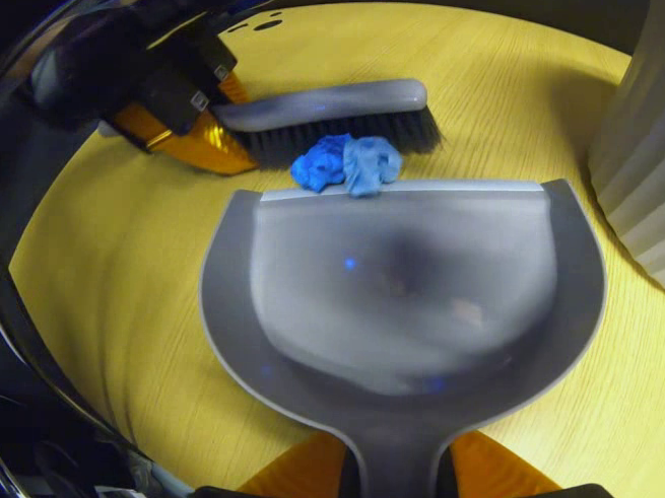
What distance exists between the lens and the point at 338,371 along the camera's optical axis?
0.155m

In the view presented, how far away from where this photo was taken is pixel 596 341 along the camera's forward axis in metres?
0.138

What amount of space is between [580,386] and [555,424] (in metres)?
0.029

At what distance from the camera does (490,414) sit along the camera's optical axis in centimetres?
10.1

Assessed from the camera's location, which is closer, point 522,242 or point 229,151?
point 522,242

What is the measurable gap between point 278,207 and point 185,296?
0.105 m

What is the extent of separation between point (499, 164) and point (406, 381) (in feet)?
0.601

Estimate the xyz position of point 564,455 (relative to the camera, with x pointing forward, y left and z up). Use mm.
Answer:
(112, -127, -133)

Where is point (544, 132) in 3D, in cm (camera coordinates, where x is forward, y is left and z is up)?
(21.7, -17.2, 12.0)

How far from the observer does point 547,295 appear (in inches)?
5.50

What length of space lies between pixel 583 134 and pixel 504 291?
0.204 meters

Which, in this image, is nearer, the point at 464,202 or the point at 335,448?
the point at 335,448

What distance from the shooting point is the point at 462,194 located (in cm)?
16.7

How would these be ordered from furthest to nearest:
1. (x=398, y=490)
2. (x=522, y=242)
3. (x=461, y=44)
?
1. (x=461, y=44)
2. (x=522, y=242)
3. (x=398, y=490)

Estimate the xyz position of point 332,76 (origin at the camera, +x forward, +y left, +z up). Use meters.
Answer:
(0.303, 0.009, 0.210)

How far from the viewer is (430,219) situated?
0.172 metres

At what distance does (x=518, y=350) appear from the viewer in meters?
0.134

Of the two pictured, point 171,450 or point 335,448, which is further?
point 171,450

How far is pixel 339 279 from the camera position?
176mm

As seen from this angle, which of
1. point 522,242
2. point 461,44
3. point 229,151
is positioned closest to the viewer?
point 522,242

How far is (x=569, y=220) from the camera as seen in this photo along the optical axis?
0.457 ft

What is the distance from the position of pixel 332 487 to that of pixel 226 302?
115 millimetres

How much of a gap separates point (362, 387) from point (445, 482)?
77mm
